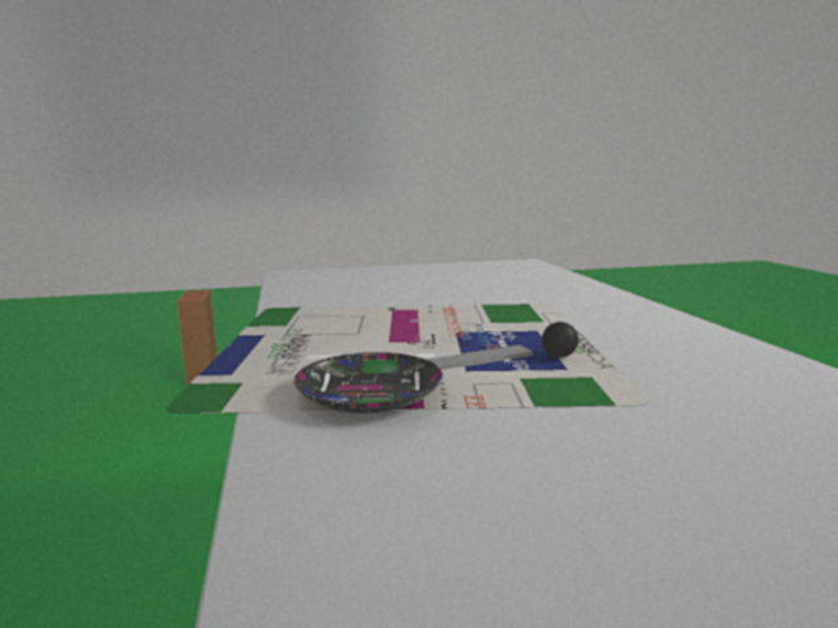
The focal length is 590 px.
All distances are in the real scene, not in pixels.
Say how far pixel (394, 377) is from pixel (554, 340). 175 mm
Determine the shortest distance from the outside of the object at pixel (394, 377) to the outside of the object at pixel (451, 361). 13 mm
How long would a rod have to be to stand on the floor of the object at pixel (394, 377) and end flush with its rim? 16 mm
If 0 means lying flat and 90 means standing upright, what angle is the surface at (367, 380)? 0°
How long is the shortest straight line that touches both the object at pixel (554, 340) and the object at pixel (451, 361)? 13 mm
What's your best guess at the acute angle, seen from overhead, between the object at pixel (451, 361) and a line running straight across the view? 24°
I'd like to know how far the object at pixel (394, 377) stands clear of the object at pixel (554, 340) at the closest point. 135 mm
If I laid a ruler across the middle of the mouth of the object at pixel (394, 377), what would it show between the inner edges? 134 mm
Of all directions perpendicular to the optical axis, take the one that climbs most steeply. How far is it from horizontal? 76°
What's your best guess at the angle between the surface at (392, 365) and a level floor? 36°
